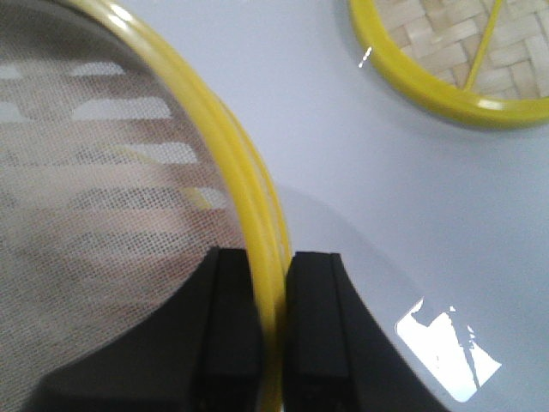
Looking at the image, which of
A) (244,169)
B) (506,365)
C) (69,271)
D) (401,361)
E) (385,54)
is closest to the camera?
(401,361)

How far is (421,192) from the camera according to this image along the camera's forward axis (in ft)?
0.965

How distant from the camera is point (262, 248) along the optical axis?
0.095 m

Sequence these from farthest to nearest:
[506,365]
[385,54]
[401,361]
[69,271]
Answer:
1. [385,54]
2. [506,365]
3. [69,271]
4. [401,361]

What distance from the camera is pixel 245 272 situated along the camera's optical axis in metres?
0.102

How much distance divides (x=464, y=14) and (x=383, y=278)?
7.56 inches

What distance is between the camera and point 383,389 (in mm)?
69

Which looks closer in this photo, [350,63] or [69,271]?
[69,271]

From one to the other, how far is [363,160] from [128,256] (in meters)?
0.196

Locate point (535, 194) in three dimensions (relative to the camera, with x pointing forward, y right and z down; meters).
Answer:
(0.295, 0.181, 0.005)

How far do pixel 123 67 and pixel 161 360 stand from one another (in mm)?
109

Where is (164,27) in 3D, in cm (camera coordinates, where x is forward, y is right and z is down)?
(32.8, -8.6, -12.4)

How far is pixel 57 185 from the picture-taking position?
0.499 ft

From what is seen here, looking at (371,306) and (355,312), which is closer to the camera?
(355,312)

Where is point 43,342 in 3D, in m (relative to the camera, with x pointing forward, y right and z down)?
(0.148, -0.081, 0.055)

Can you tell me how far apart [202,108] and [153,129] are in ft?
0.171

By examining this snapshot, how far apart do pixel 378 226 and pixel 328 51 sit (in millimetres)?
139

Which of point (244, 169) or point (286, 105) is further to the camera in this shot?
point (286, 105)

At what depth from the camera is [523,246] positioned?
28.4 cm

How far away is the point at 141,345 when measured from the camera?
7.3 centimetres

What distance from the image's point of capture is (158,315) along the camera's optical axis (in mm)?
81

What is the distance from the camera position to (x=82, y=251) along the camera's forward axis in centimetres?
14.9

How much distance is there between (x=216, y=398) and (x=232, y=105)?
0.256 m
